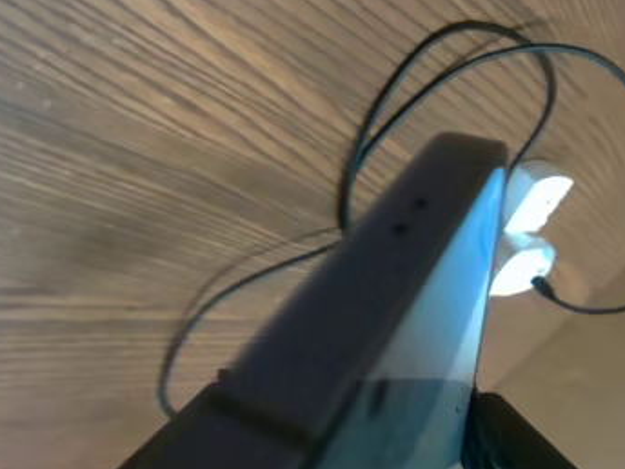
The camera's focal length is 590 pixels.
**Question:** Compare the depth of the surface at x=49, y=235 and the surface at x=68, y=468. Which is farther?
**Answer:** My answer is the surface at x=68, y=468.

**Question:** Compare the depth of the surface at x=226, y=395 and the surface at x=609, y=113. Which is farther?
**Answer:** My answer is the surface at x=609, y=113.

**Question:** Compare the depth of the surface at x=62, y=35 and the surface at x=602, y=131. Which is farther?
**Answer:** My answer is the surface at x=602, y=131.

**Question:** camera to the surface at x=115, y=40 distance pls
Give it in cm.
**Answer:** Depth: 23.7 cm.

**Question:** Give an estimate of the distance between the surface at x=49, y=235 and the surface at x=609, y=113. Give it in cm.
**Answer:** I'd say 44.0 cm.

